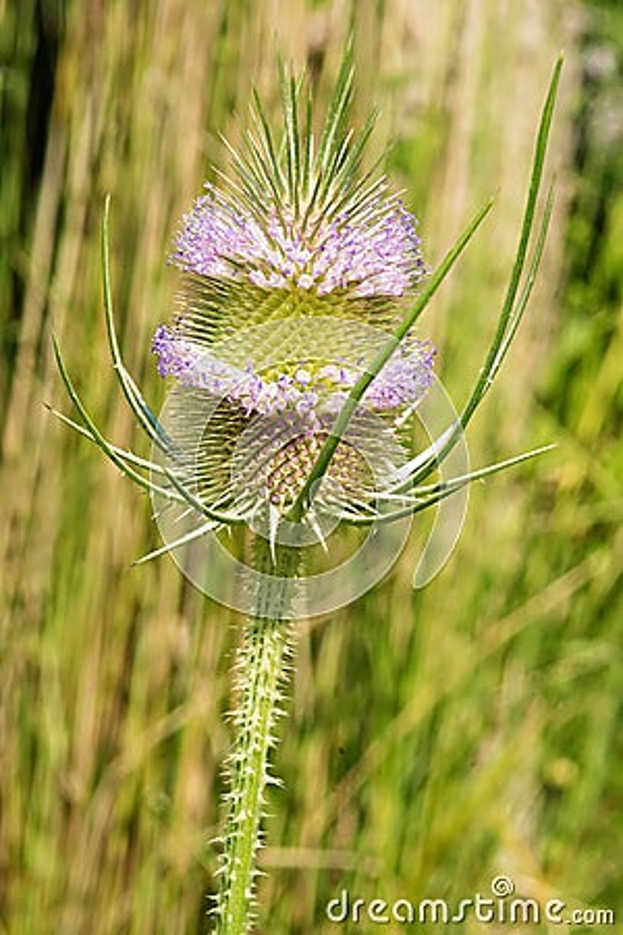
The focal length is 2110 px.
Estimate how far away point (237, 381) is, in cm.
34.3
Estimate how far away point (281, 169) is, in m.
0.35
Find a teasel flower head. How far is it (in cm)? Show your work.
Location: (304, 337)
Edges: (246, 520), (349, 50)
Size in the image = √((349 − 246)² + (520 − 50)²) = 481 px
Real size ≈ 8.0 cm
Distance from the camera = focal length × real size ÷ size in the image = 2110 × 8.0 ÷ 481 = 35.1 cm
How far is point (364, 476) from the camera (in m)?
0.35
